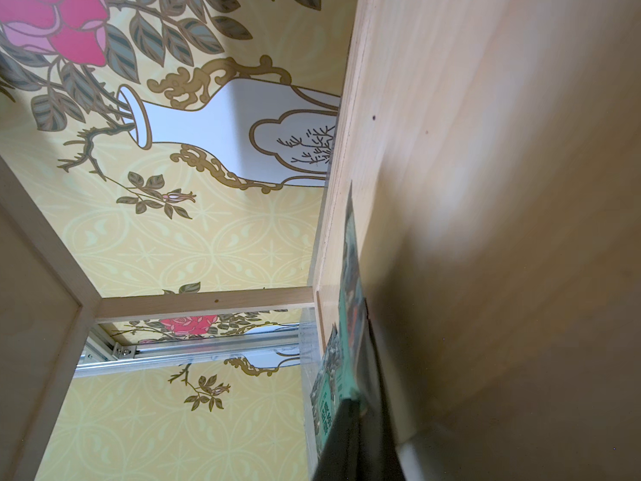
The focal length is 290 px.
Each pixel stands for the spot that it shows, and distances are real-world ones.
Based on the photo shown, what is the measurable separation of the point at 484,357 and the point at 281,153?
33.8 cm

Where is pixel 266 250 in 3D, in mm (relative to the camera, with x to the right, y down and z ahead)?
(-88, 16, 504)

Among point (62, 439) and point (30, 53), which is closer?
point (30, 53)

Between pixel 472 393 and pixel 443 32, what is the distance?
9.1 centimetres

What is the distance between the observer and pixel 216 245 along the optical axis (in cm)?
48.2

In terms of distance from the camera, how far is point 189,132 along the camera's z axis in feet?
1.116

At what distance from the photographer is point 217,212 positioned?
1.411ft

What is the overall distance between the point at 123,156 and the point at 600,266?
16.52 inches

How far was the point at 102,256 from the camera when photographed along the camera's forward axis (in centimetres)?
47.4

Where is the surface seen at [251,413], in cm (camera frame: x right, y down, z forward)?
(-15.1, 36.5, 67.0)

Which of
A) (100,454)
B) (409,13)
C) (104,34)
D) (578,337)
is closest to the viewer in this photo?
(578,337)

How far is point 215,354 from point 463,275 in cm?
75.1

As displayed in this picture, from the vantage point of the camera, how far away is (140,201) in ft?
1.328

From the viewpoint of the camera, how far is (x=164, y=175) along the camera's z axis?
378 millimetres

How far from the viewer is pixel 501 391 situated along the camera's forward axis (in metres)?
0.058

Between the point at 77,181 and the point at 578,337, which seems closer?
the point at 578,337

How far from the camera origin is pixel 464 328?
7.3 cm

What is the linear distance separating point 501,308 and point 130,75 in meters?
0.355

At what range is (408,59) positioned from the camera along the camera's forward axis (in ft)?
0.326

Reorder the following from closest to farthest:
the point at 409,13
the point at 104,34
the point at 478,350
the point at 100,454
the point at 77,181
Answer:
the point at 478,350, the point at 409,13, the point at 104,34, the point at 77,181, the point at 100,454

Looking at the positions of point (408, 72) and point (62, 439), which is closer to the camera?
point (408, 72)

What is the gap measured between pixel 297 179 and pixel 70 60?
9.08 inches

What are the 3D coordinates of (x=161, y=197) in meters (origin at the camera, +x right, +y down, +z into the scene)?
(-0.202, -0.051, 0.403)
